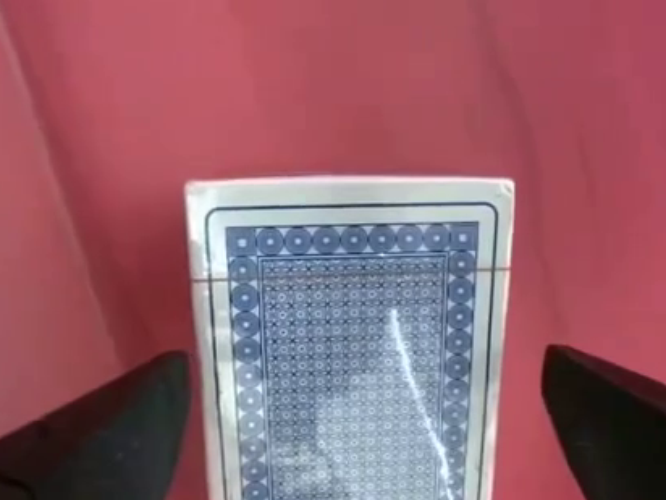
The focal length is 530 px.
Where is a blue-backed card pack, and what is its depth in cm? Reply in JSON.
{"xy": [348, 371], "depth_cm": 11.1}
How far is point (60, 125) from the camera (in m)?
0.117
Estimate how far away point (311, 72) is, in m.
0.119
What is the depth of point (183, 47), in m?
0.116
